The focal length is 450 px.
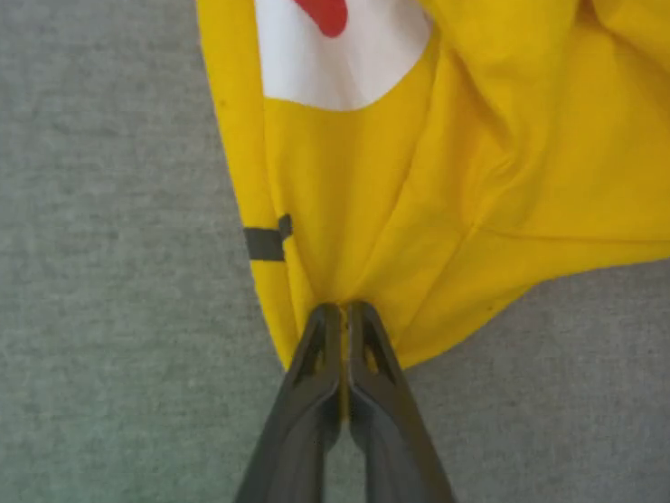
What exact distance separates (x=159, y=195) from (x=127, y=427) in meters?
0.05

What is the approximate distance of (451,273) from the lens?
0.11 m

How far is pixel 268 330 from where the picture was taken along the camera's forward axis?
105 mm

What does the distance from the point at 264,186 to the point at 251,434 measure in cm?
5.5

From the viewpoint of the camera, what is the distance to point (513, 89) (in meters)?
0.10

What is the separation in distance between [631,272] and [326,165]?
9.4 centimetres

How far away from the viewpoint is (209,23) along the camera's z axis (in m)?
0.10

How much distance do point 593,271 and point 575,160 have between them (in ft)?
0.10

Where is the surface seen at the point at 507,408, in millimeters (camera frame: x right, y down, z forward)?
(44, 41, 114)

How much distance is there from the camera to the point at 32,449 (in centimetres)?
9.2

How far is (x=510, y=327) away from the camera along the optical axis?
0.12 metres

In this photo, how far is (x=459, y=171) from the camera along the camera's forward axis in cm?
10.9

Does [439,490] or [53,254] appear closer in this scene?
[439,490]

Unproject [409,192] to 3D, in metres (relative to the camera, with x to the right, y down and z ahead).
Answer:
(0.017, -0.014, 0.106)

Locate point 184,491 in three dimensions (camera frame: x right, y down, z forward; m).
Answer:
(-0.032, 0.052, 0.098)

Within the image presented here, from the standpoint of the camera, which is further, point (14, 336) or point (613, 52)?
point (613, 52)

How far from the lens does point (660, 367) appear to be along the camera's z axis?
0.415 feet

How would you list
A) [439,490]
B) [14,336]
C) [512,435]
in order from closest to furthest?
1. [439,490]
2. [14,336]
3. [512,435]

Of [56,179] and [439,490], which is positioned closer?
[439,490]

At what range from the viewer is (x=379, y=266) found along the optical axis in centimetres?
10.4

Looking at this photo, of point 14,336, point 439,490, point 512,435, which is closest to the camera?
point 439,490

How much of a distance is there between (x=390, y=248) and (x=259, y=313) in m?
0.03
